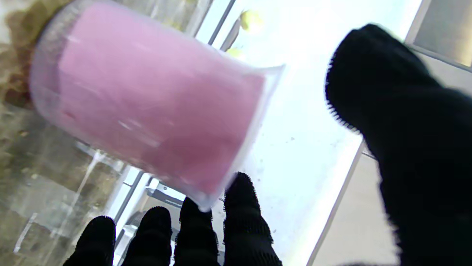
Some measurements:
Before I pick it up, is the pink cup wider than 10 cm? No
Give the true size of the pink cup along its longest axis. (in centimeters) 7.9 cm
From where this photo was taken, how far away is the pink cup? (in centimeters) 8.6 cm
